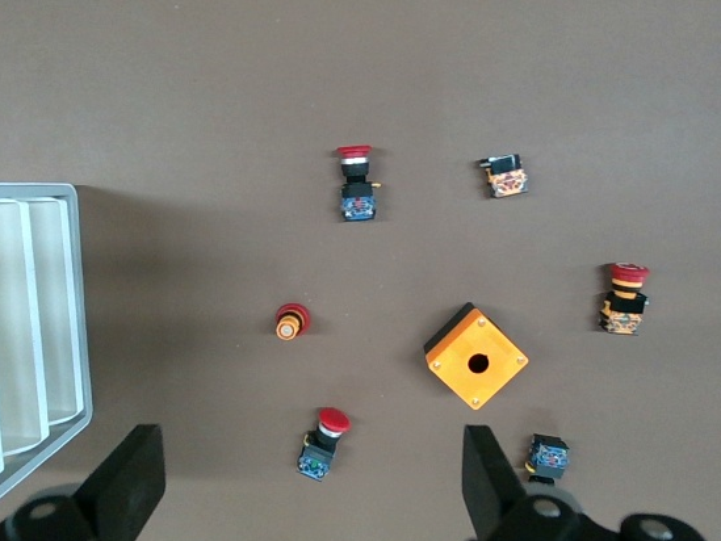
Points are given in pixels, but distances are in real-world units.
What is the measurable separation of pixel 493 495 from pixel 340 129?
1.572 feet

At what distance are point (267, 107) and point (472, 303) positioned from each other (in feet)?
1.026

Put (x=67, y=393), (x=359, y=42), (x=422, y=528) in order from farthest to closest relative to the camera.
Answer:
(x=422, y=528) → (x=67, y=393) → (x=359, y=42)

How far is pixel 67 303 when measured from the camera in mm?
566

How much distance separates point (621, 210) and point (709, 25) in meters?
0.204

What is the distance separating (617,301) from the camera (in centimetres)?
55.1

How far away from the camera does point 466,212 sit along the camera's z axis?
1.840 ft

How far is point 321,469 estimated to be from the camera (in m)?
0.583

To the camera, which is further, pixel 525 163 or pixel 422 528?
pixel 422 528

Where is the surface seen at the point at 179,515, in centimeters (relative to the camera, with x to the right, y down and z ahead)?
(-22.6, 30.6, 63.1)

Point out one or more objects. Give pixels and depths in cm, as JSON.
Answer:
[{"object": "red push button", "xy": [322, 440], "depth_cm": 58.3}]

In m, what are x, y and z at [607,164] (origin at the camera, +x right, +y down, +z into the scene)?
(0.267, -0.114, 0.549)

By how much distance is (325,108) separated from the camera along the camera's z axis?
1.788ft

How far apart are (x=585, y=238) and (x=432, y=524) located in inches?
15.29

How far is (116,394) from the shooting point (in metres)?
0.606

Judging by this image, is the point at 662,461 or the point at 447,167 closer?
the point at 447,167

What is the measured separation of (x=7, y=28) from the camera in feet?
1.763

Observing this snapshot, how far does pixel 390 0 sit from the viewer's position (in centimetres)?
52.5
